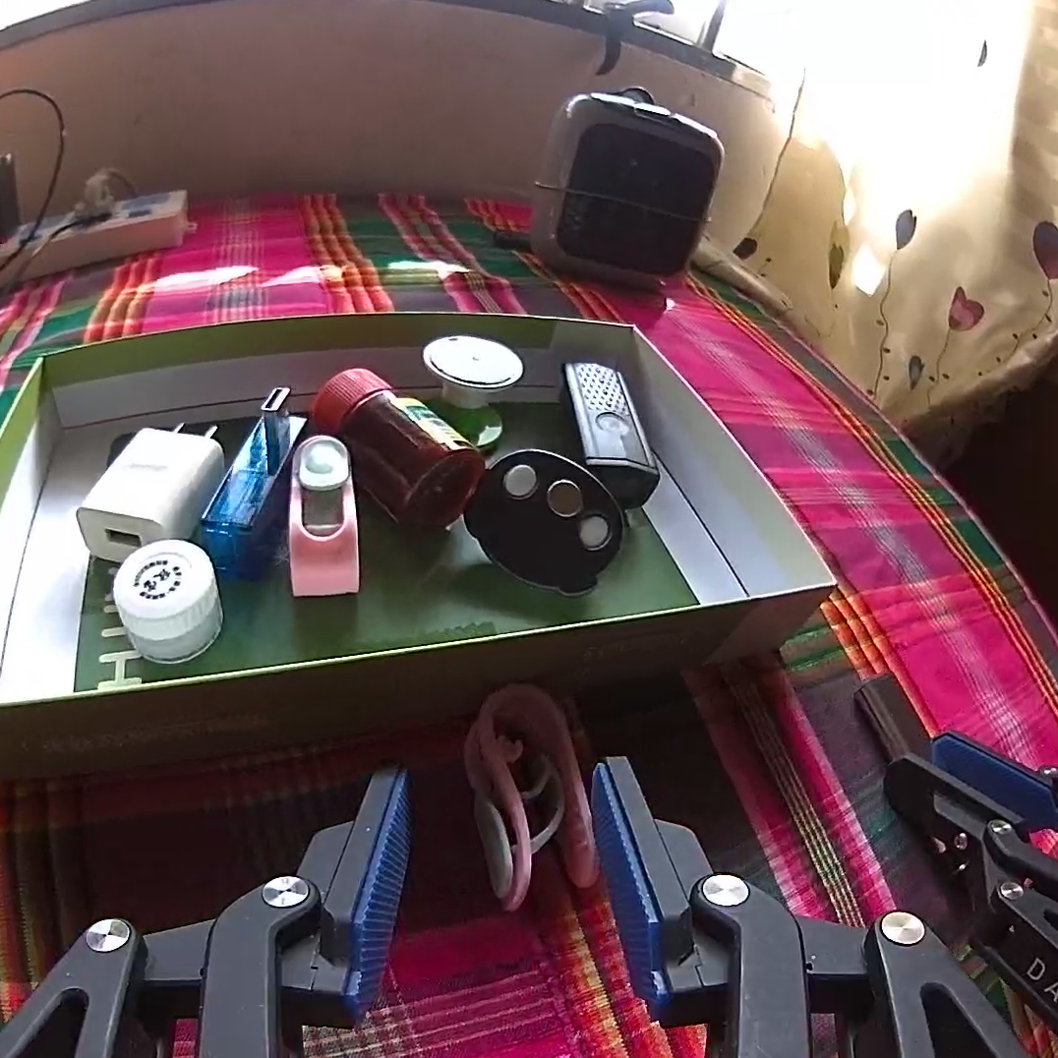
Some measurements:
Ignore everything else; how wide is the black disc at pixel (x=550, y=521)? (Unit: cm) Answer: It measures about 4.6 cm.
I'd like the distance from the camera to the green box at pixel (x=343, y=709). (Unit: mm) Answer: Roughly 126 mm from the viewpoint.
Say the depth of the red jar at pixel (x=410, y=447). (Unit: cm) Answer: Somewhere near 16.3 cm.
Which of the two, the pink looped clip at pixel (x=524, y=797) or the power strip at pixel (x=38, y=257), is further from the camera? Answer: The more distant is the power strip.
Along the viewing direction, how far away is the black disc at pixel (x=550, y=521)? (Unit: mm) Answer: Roughly 174 mm.
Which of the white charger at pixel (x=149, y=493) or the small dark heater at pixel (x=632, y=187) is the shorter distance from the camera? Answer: The closer one is the white charger.
